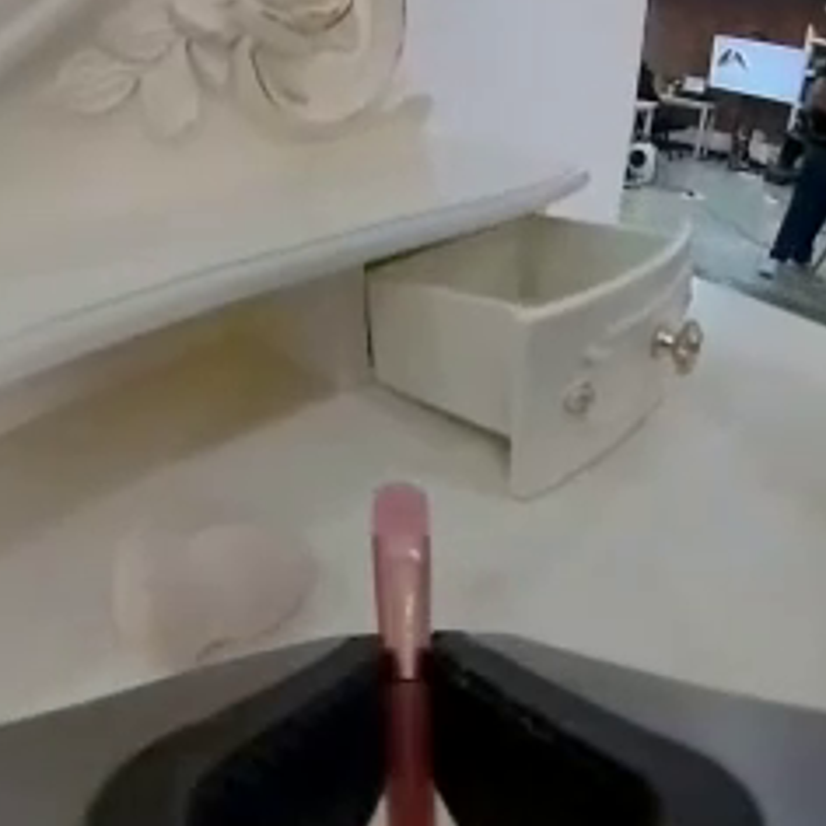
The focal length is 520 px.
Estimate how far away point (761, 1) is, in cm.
335.3
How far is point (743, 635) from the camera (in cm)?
14.1
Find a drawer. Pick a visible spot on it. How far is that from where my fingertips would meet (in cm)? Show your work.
Where the fingertips would meet: at (438, 610), depth ~ 11.0 cm
Drawer: at (544, 334), depth ~ 16.9 cm
Ahead = object depth - fingertip depth = 16.9 - 11.0 = 5.9 cm
Right of the fingertips ~ 3.9 cm
Down from the fingertips ~ -6.5 cm
Straight-line distance = sqrt(ahead**2 + right**2 + down**2) = sqrt(5.9**2 + 3.9**2 + (-6.5)**2) = 9.6 cm
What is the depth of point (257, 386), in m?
0.260
